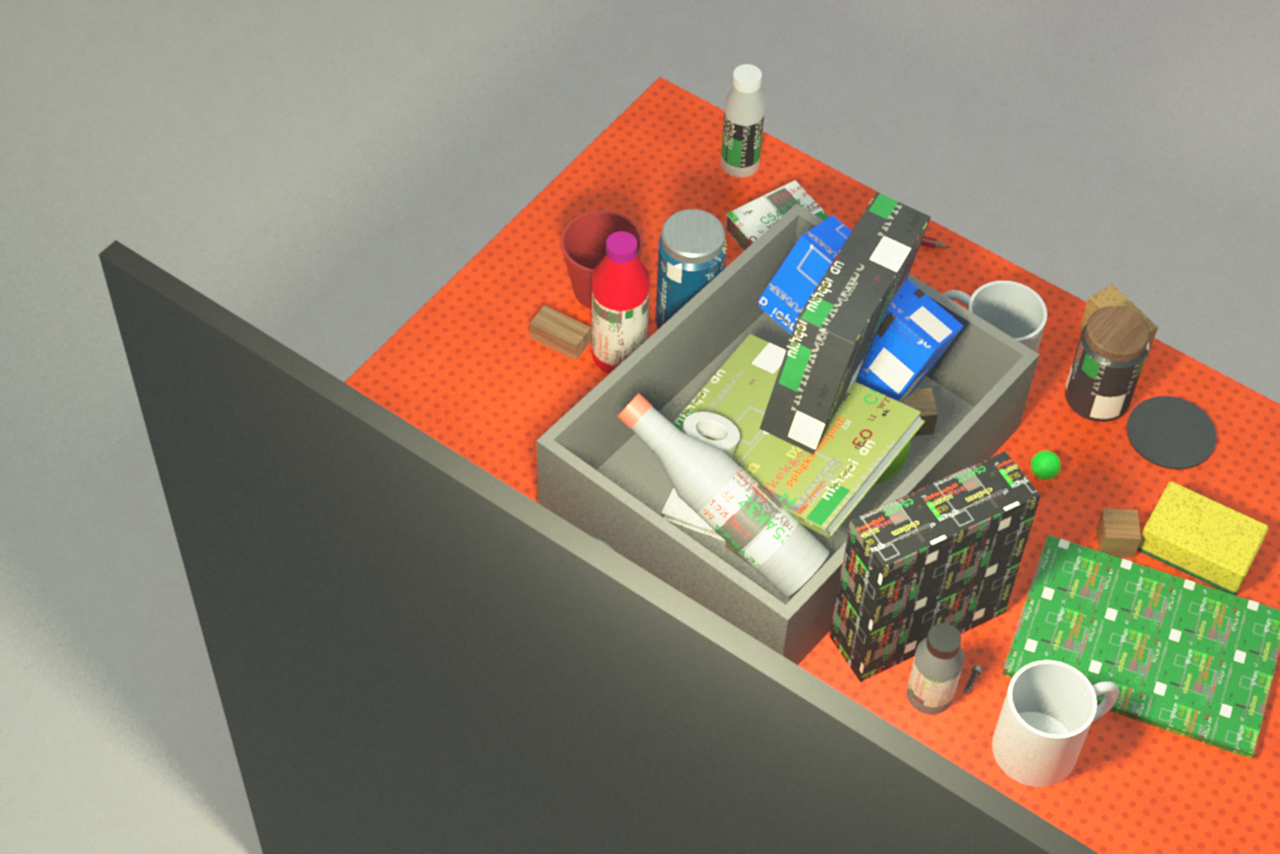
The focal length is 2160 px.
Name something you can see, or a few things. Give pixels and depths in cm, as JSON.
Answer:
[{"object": "cube", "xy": [1118, 532], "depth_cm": 208.7}, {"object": "book", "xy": [1152, 643], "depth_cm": 204.2}]

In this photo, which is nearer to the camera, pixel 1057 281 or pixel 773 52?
pixel 1057 281

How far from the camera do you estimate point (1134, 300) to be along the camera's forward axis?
10.928 ft

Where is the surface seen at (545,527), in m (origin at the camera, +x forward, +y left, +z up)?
(1.622, 0.071, -0.076)

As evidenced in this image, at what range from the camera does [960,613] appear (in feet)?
6.62

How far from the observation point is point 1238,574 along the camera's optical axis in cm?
205.8

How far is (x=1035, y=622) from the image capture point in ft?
6.73

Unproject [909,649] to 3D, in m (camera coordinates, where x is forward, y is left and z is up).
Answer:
(2.020, -0.252, -0.208)

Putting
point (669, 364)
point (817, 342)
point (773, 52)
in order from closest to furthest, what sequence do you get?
point (817, 342)
point (669, 364)
point (773, 52)

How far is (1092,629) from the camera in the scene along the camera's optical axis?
80.68 inches

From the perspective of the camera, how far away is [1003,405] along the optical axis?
210.4 cm

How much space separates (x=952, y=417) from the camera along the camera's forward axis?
86.78 inches

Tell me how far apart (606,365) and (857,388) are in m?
0.29

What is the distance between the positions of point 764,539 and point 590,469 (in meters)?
0.17

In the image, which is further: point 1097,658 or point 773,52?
point 773,52

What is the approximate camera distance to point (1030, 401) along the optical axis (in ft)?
7.29

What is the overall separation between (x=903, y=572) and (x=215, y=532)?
64.9cm

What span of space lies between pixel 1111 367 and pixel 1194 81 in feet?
5.39
